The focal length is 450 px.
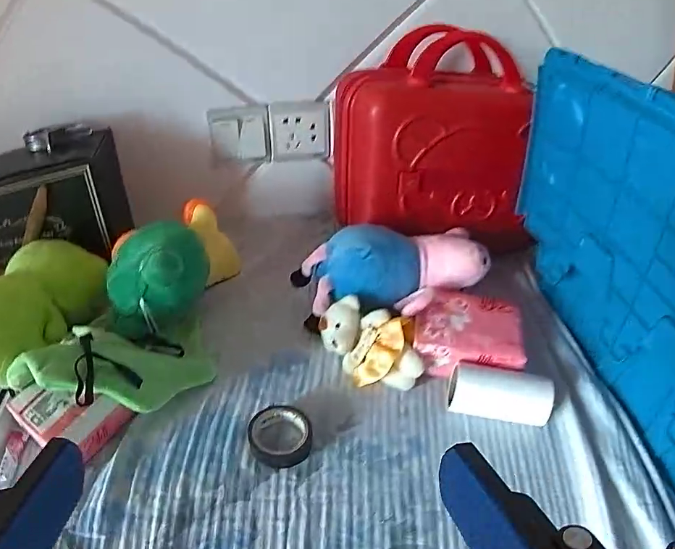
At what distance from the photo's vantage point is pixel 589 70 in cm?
33.1

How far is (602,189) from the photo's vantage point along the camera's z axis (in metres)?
0.34

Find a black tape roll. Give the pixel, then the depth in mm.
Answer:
(280, 436), 371 mm

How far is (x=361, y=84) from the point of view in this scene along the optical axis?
467mm

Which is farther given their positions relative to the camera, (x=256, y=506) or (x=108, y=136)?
(x=108, y=136)

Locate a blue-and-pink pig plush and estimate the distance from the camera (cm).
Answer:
(393, 265), 44.7 cm

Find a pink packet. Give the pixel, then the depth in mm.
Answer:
[473, 331], 416 mm

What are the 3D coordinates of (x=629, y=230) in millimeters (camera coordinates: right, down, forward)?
(250, -42, 316)

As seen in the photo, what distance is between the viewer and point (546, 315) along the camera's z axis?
1.658ft

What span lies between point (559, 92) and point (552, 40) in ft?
1.10

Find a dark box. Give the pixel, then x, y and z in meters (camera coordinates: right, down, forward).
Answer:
(24,211), at (-0.381, -0.088, 0.447)

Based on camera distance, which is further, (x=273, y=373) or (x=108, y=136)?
(x=108, y=136)

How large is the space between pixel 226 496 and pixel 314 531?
7.8 centimetres

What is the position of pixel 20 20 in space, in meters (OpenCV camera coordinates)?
(-0.391, -0.354, 0.404)

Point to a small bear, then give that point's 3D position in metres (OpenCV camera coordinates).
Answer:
[368, 341], at (0.029, 0.062, 0.414)

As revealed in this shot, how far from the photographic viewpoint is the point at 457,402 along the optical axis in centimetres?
38.1

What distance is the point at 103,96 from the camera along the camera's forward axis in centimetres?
50.5

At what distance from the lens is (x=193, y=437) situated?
1.186 feet

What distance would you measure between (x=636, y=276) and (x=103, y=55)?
0.64m

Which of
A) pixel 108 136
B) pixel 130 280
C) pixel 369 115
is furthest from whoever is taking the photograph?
pixel 108 136

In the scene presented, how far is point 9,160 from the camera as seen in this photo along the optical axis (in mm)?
459

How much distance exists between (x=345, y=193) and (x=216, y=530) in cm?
40.0

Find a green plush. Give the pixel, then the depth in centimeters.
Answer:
[85,312], 43.3 centimeters
